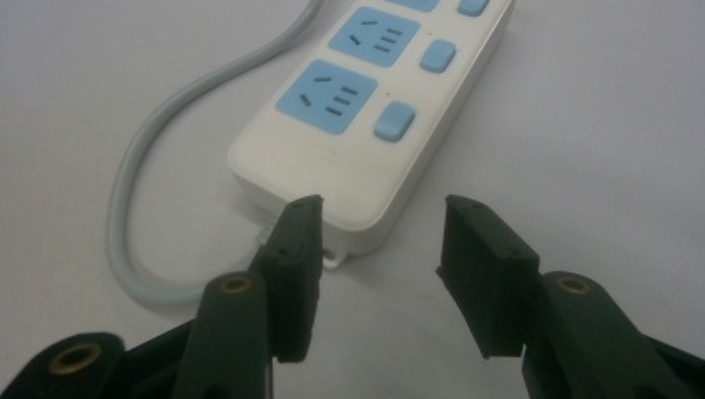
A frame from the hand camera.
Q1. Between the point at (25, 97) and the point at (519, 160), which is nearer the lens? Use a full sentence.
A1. For the point at (519, 160) versus the point at (25, 97), closer to the camera is the point at (519, 160).

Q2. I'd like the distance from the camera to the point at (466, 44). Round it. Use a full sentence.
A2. The image puts the point at (466, 44) at a depth of 7 in.

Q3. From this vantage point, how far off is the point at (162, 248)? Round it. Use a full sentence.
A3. In camera coordinates, the point at (162, 248) has a depth of 6 in.

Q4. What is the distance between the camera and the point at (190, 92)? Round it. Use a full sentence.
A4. The camera is separated from the point at (190, 92) by 8 in.

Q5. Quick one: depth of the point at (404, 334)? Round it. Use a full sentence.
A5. The camera is separated from the point at (404, 334) by 5 in.

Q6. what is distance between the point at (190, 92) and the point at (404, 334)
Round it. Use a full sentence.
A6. Measured point to point, the point at (190, 92) and the point at (404, 334) are 7 in apart.

